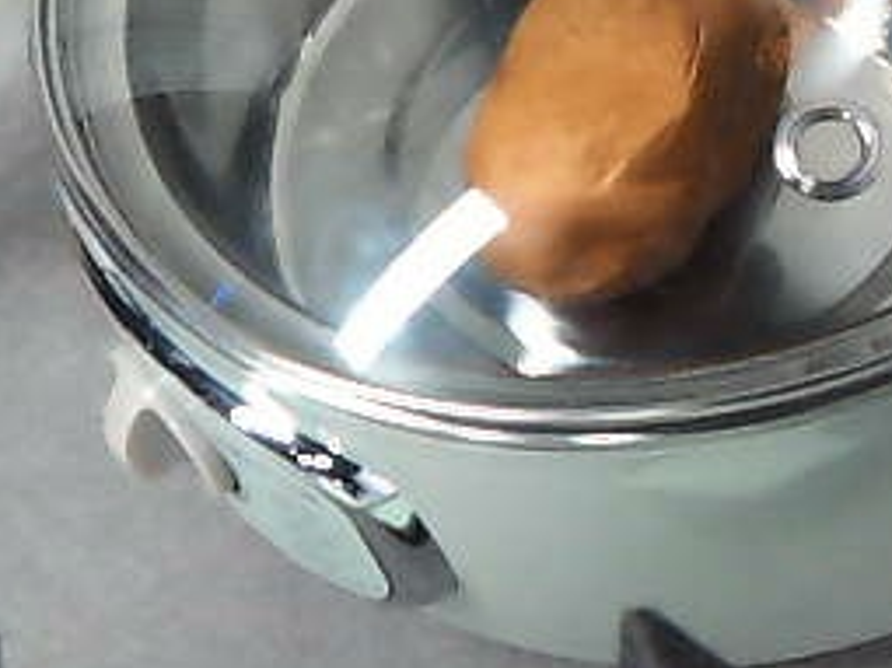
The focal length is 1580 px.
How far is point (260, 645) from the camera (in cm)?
39.1
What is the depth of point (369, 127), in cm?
40.5
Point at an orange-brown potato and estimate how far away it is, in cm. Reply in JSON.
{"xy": [634, 92], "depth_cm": 31.7}
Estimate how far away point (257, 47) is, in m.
0.391
